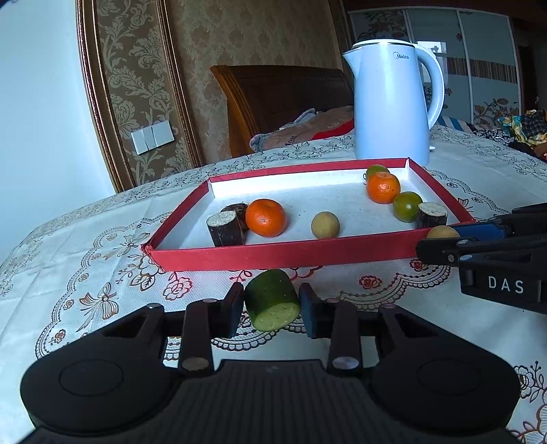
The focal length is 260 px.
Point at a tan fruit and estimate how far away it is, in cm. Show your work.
Pixel: (325, 224)
Edges: (311, 225), (339, 225)
Size in pixels = 339 - 311 = 28 px
Actual size ≈ 2.8 cm
Depth = focal length * actual size / size in pixels = 260 * 2.8 / 28 = 26.0 cm
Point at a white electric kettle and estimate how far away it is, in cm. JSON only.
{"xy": [394, 121], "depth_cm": 37.2}
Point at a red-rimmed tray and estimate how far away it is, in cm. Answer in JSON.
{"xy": [367, 244], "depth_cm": 20.2}
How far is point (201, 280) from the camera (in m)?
0.24
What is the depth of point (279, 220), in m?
0.27
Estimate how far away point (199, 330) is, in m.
0.08
